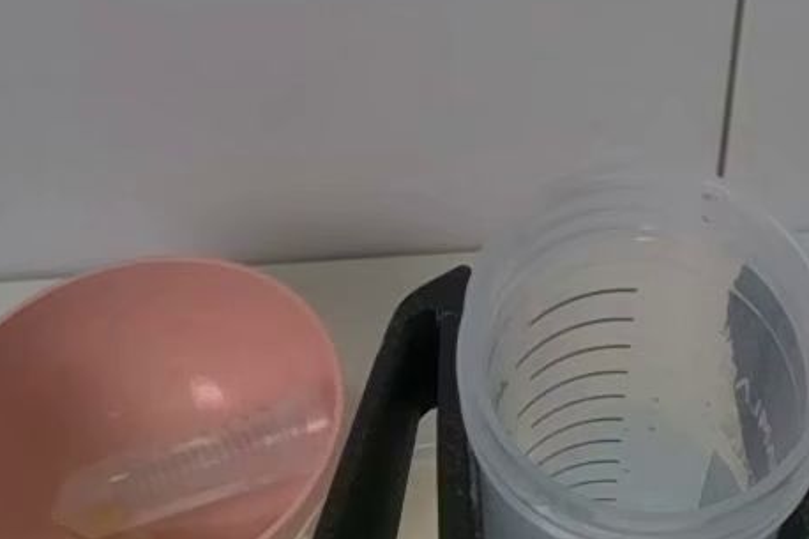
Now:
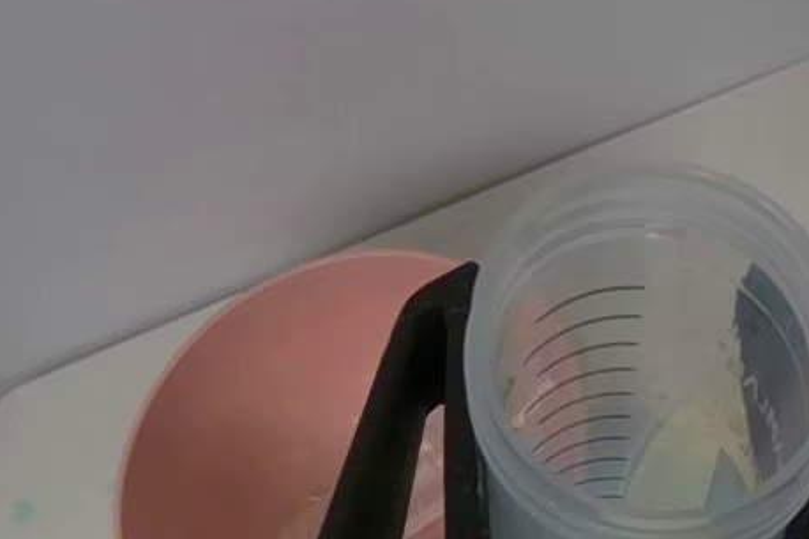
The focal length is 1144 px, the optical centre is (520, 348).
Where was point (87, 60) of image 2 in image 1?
[50, 30]
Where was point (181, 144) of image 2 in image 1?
[113, 126]
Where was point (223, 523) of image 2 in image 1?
[22, 451]
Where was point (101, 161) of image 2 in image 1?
[40, 117]
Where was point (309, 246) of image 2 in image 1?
[205, 253]
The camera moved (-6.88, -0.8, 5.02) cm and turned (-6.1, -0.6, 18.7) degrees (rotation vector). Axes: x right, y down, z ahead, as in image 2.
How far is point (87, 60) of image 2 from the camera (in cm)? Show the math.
Match in image 1: (50, 30)
Lens distortion: small
Corrected for the turn = (50, 30) rotated by (6.1, 0.6, -18.7) degrees = (-48, 71)
Parallax in x = -48 - 87 = -135 px
Pixels from centre = -48 - 520 = -568 px
Depth = (focal length * move right - pixels from centre * move ahead) / parallax = (1144 * (-6.88) - (-568) * 5.02) / (-135) = (-7870.72 - (-2851.36)) / (-135) = -5019.36 / (-135) = 37.2 cm
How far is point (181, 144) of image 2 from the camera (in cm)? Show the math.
Match in image 1: (113, 126)
Lens distortion: small
Corrected for the turn = (113, 126) rotated by (6.1, 0.6, -18.7) degrees = (48, 144)
Parallax in x = 48 - 181 = -133 px
Pixels from centre = 48 - 520 = -472 px
Depth = (focal length * move right - pixels from centre * move ahead) / parallax = (1144 * (-6.88) - (-472) * 5.02) / (-133) = (-7870.72 - (-2369.44)) / (-133) = -5501.28 / (-133) = 41.4 cm
